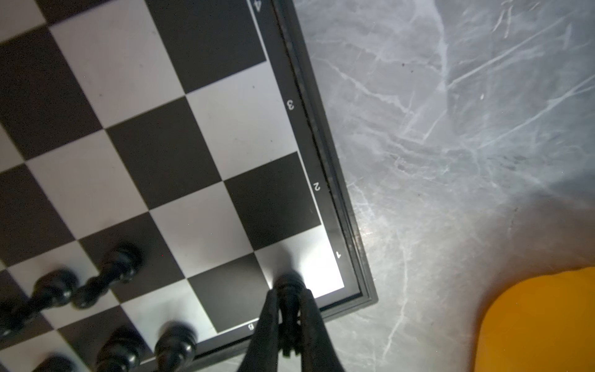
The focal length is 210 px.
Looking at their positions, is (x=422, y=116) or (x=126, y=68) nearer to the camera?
(x=126, y=68)

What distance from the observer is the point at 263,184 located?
9.5cm

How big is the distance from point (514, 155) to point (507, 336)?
0.333 ft

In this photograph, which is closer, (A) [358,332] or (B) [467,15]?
(B) [467,15]

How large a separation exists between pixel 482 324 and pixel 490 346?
0.054 ft

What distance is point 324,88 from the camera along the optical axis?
0.106 metres

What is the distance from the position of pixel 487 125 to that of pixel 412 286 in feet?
0.331

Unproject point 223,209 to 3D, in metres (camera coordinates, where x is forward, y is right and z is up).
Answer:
(0.096, -0.031, -0.012)

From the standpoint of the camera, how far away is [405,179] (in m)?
0.120

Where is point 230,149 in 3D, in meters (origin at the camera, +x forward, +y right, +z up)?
(0.090, -0.026, 0.013)

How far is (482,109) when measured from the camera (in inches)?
4.48

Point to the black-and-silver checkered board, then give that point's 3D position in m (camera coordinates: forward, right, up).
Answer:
(174, 154), at (0.089, -0.050, 0.011)

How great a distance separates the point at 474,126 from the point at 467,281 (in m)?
0.096

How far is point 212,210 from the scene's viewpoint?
3.77 inches

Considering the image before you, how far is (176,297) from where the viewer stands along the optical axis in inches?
4.13

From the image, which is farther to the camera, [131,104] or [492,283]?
[492,283]

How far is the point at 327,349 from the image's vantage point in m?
0.062

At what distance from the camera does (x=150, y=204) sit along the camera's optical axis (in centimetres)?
9.3
